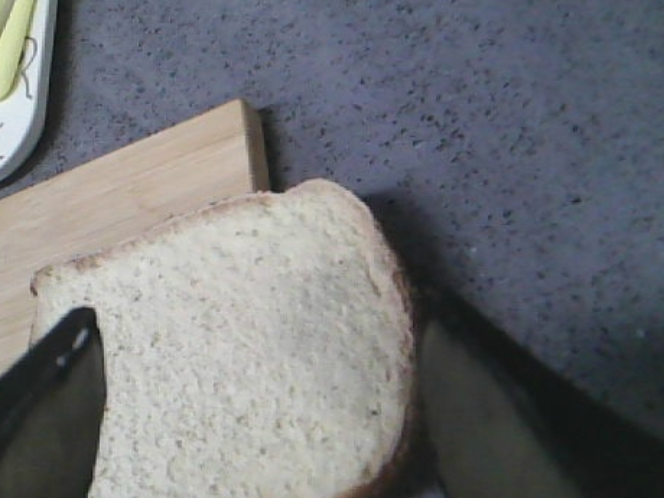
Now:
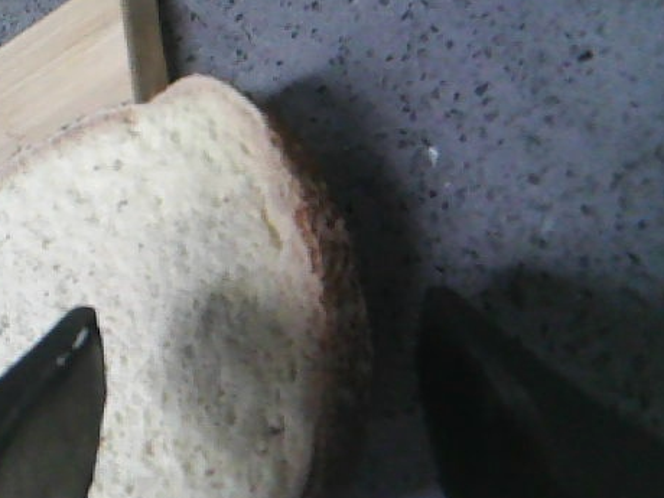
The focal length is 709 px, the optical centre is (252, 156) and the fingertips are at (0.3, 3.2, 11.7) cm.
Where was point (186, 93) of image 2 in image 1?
[312, 189]
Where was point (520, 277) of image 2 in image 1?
[529, 339]
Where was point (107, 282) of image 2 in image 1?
[245, 311]
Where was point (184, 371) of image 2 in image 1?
[306, 373]
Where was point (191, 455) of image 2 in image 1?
[311, 428]
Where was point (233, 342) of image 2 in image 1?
[345, 355]
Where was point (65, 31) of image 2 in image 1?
[195, 136]
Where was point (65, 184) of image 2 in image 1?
[211, 242]
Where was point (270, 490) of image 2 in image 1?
[372, 449]
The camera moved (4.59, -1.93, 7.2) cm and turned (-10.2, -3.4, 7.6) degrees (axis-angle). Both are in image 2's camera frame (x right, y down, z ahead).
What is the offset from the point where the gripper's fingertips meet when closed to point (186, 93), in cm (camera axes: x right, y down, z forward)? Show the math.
In image 1: (312, 189)
Lens distortion: small
With the camera's turn undone = (312, 189) rotated by (10.2, 3.4, -7.6) degrees = (351, 51)
Parallax in x = 351 - 186 = 165 px
Pixels from centre = 351 - 252 = 99 px
Depth = (focal length * move right - pixels from centre * move ahead) / parallax = (709 * 4.59 - 99 * 7.2) / 165 = (3254.31 - 712.8) / 165 = 2541.51 / 165 = 15.4 cm
Right of the camera = (x - centre x) * depth / focal length = (186 - 252) * 15.4 / 709 = -1.4 cm
Down from the camera = (y - centre y) * depth / focal length = (93 - 156) * 15.4 / 709 = -1.4 cm
From the fingertips = (right, down, depth) - fingertips = (-1.4, -1.4, 15.4) - (0.3, 3.2, 11.7) = (-1.7, -4.6, 3.7) cm
Is that point where the fingertips would close? no
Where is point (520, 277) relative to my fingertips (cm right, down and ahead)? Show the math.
In image 1: (529, 339)
Lens distortion: small
With the camera's turn undone = (529, 339) rotated by (10.2, 3.4, -7.6) degrees = (585, 172)
Parallax in y = 172 - 277 = -105 px
Pixels from centre = 172 - 156 = 16 px
Depth = (focal length * move down - pixels from centre * move ahead) / parallax = (709 * (-1.93) - 16 * 7.2) / (-105) = (-1368.37 - 115.2) / (-105) = -1483.57 / (-105) = 14.1 cm
Right of the camera = (x - centre x) * depth / focal length = (520 - 252) * 14.1 / 709 = 5.3 cm
Down from the camera = (y - centre y) * depth / focal length = (277 - 156) * 14.1 / 709 = 2.4 cm
From the fingertips = (right, down, depth) - fingertips = (5.3, 2.4, 14.1) - (0.3, 3.2, 11.7) = (5.0, -0.8, 2.4) cm
Is that point where the fingertips would close? no
